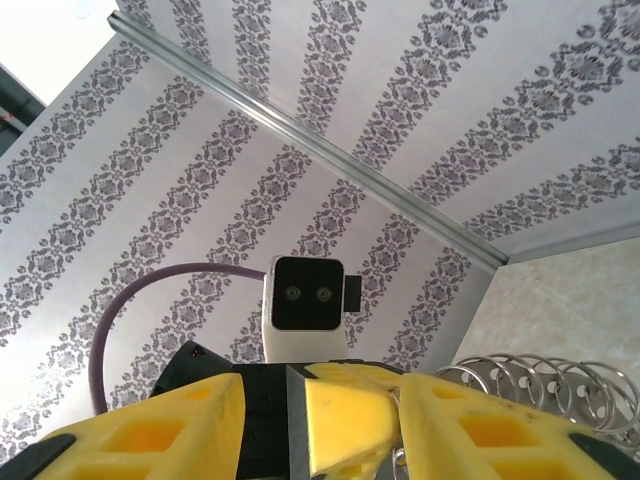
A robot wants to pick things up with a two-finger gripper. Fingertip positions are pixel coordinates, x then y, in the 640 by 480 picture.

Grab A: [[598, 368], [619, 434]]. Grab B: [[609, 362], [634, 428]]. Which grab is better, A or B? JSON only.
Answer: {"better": "A", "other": "slips"}

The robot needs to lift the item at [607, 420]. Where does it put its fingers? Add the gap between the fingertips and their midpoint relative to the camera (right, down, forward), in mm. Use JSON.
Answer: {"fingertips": [[598, 407], [625, 399]], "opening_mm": 29, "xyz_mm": [290, 159, 387]}

